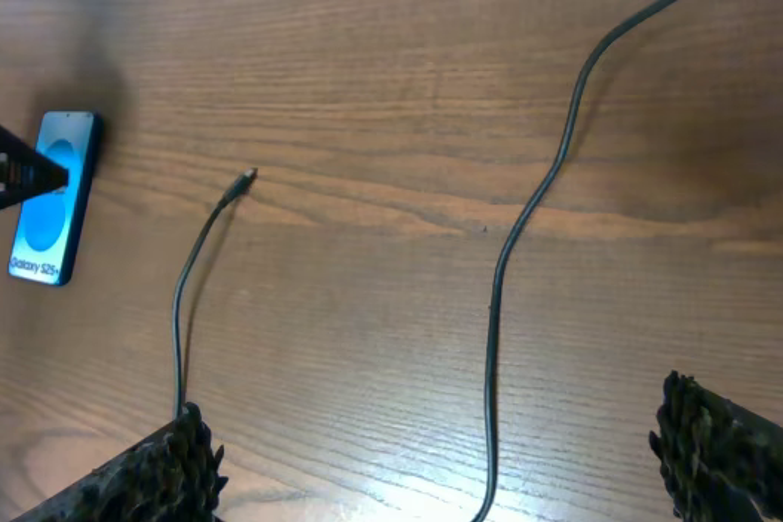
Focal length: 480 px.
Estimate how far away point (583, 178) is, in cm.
28.0
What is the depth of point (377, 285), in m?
0.316
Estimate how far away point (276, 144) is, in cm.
35.7
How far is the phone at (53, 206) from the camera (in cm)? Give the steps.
Real size ≈ 15.1 cm
Edge pixels: (37, 280), (75, 112)
Size in the image = √((75 − 37)² + (280 − 112)²) = 172 px
Distance = focal length × real size ÷ size in the image = 480 × 15.1 ÷ 172 = 42.1 cm
